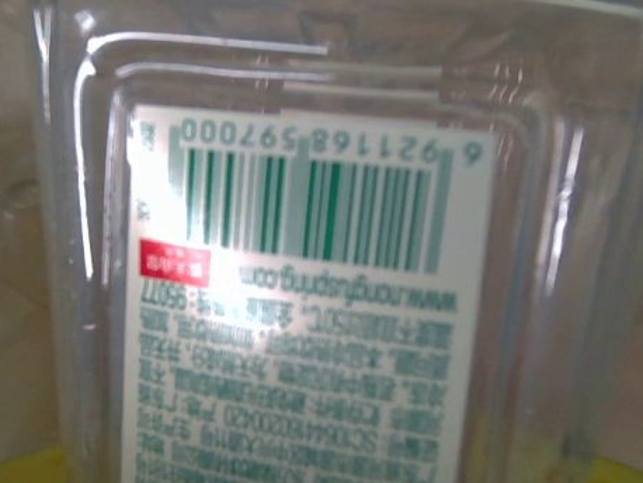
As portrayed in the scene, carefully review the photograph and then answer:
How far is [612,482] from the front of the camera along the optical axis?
0.070 meters

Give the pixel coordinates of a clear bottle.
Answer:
(317, 257)

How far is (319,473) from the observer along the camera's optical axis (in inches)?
2.11

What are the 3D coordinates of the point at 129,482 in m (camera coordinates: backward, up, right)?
(-0.055, -0.025, -0.020)

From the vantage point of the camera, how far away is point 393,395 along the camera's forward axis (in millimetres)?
54

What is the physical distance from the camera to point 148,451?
0.055 m

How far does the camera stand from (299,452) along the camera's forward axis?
54 mm

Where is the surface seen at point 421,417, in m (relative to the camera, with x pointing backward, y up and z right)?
(-0.054, -0.017, 0.010)

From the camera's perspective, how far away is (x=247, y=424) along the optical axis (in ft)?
0.176

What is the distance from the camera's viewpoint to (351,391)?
0.054 metres

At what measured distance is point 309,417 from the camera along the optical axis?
0.054 meters
